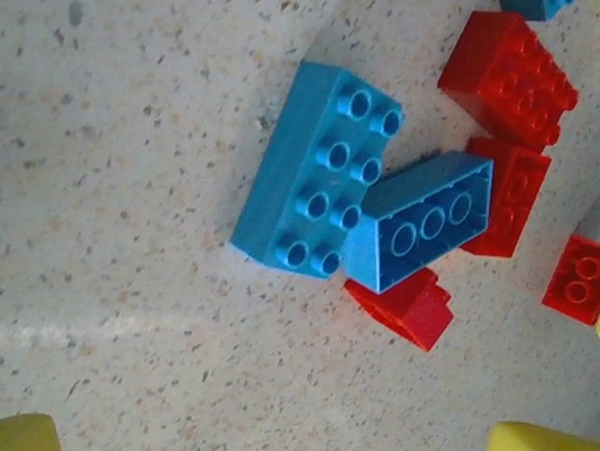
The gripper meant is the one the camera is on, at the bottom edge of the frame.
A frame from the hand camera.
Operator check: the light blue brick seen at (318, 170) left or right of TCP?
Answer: right
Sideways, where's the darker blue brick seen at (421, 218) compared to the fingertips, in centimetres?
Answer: right 5.5 cm
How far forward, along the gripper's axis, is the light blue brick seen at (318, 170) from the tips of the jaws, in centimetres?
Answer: approx. 8.9 cm
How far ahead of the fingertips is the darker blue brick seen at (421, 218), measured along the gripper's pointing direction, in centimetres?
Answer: approx. 11.4 cm
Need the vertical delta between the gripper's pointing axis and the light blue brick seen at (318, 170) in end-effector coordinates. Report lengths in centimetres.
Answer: up 2.1 cm
